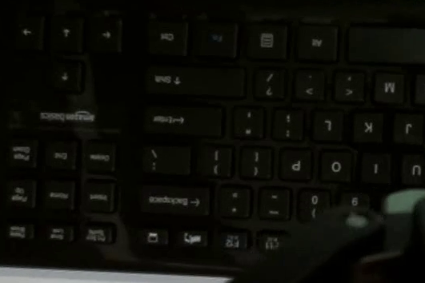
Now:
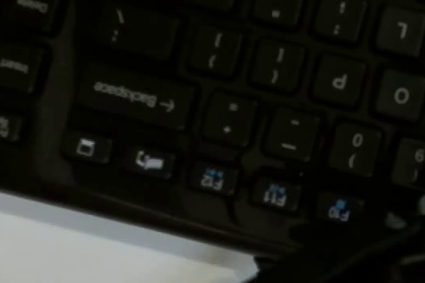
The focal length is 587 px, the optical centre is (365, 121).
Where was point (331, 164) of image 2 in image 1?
[302, 217]
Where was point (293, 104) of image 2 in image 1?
[271, 185]
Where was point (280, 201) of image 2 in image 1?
[275, 246]
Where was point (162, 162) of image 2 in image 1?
[199, 237]
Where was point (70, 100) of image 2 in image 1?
[136, 210]
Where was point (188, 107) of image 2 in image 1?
[208, 200]
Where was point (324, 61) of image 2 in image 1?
[284, 154]
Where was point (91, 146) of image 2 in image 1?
[156, 236]
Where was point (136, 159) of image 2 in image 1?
[184, 238]
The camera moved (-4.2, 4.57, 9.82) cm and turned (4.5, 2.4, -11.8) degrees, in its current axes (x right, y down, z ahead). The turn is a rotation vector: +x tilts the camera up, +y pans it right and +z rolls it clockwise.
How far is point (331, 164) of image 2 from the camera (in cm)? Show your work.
Match in image 1: (302, 217)
Lens distortion: small
Corrected for the turn = (302, 217) rotated by (-4.5, -2.4, 11.8) degrees = (252, 248)
Shift in y = 248 - 164 = 84 px
Pixels from centre = 248 - 121 = 127 px
Depth = (focal length * move down - pixels from centre * move ahead) / shift = (587 * 4.57 - 127 * 9.82) / 84 = (2682.59 - 1247.14) / 84 = 1435.45 / 84 = 17.1 cm
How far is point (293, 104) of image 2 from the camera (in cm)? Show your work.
Match in image 1: (271, 185)
Lens distortion: small
Corrected for the turn = (271, 185) rotated by (-4.5, -2.4, 11.8) degrees = (228, 209)
Shift in y = 209 - 104 = 105 px
Pixels from centre = 209 - 121 = 88 px
Depth = (focal length * move down - pixels from centre * move ahead) / shift = (587 * 4.57 - 88 * 9.82) / 105 = (2682.59 - 864.16) / 105 = 1818.43 / 105 = 17.3 cm
